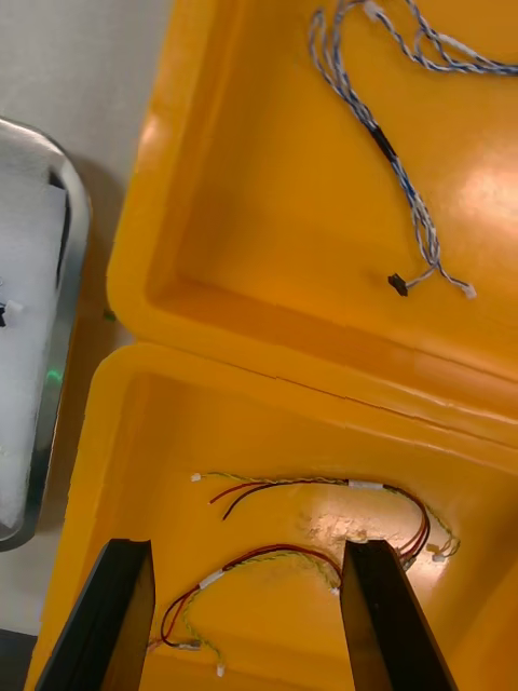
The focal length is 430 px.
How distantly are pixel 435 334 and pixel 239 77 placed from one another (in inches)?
7.16

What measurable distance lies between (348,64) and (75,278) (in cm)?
17.6

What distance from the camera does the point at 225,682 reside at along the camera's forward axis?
34.4cm

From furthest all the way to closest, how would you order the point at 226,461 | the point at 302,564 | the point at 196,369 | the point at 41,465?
the point at 302,564 → the point at 226,461 → the point at 41,465 → the point at 196,369

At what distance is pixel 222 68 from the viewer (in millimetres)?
211

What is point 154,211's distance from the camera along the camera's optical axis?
0.570ft

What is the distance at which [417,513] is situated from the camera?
0.303m

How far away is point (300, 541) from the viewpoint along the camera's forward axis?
30.8 cm

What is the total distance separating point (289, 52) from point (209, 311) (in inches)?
5.34

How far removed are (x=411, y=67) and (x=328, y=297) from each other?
0.124 meters

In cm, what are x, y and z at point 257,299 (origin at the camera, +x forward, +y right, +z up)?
(25.2, 0.4, 2.7)

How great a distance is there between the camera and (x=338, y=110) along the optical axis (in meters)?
0.219

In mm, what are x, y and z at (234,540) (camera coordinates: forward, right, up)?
(306, -11, -141)

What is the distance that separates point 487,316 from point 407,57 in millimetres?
150

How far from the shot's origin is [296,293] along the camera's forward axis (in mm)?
251

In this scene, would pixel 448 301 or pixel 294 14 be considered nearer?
pixel 294 14

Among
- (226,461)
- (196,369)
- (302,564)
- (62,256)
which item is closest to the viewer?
(196,369)

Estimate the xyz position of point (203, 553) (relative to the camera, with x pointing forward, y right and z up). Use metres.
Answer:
(0.310, -0.034, -0.152)

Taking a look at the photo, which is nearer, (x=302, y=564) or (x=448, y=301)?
(x=448, y=301)

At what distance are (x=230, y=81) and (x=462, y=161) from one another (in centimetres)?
13.0

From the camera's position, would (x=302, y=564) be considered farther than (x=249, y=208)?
Yes

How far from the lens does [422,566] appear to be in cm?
31.9

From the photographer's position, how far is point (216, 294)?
0.240 meters
